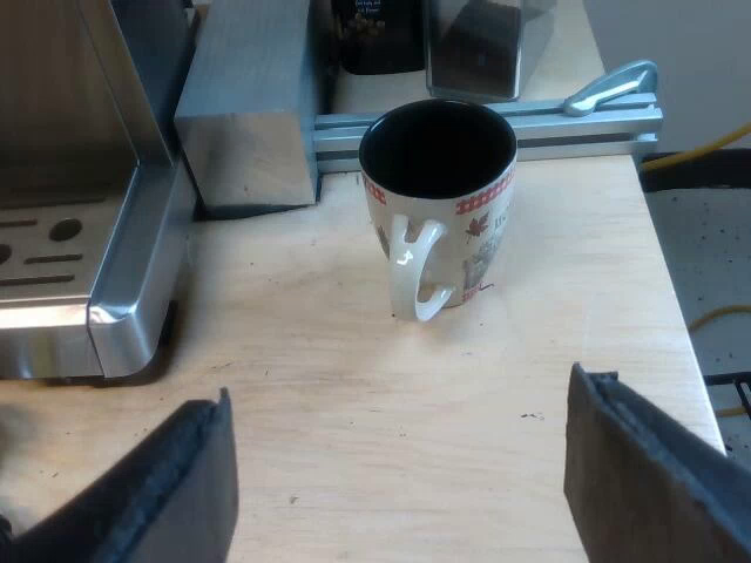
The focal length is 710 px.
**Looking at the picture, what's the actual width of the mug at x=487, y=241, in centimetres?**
7.5 centimetres

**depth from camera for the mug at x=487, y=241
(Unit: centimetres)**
38.4 centimetres

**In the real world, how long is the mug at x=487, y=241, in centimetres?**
11.7 centimetres

